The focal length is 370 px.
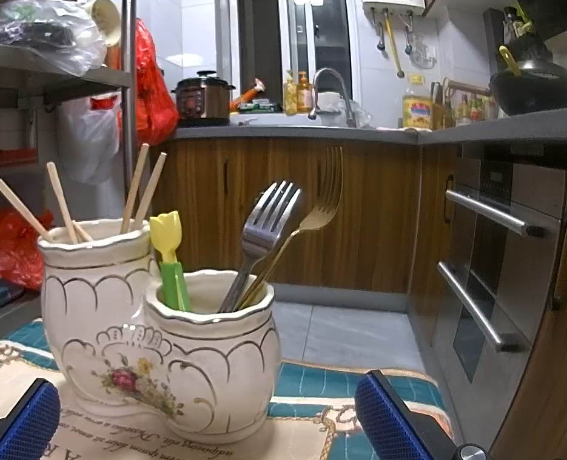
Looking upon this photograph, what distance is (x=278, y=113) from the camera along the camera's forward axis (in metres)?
2.06

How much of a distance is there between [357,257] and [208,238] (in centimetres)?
66.5

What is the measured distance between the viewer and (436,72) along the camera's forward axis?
5.982 ft

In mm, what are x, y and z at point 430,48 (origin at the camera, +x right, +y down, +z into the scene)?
(858, -1014, 1799)

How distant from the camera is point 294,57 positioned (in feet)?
6.83

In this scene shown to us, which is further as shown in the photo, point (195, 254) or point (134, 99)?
point (195, 254)

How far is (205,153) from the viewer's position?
1583 mm

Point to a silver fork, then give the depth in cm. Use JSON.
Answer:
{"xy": [259, 233], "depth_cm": 23.7}

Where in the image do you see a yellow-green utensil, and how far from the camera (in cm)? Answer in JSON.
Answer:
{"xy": [170, 256], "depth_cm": 22.9}

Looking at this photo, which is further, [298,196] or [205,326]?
[298,196]

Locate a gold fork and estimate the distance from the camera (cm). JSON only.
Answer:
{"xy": [314, 225], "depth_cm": 24.3}

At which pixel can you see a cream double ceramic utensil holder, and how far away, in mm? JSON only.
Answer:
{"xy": [147, 337], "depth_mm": 205}

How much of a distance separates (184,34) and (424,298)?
1.80m

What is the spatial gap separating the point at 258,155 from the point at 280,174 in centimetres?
12.2

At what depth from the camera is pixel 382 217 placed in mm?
1534

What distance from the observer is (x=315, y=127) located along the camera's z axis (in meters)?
1.49

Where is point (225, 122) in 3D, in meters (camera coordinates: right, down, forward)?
(-0.260, -0.519, 1.731)

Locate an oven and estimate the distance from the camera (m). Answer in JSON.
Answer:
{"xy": [494, 264], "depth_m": 0.713}

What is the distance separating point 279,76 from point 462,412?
196.1 centimetres

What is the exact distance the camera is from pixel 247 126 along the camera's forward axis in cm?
152.5

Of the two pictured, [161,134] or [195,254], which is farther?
[195,254]

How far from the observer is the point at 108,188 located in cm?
130.5
